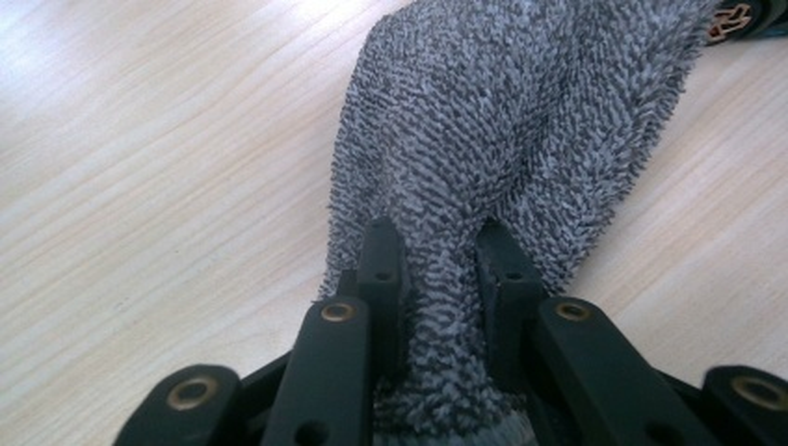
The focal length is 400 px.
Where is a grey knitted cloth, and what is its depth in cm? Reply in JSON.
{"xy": [513, 93], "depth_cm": 9.5}
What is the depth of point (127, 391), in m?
0.144
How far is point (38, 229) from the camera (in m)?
0.174
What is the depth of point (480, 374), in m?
0.081
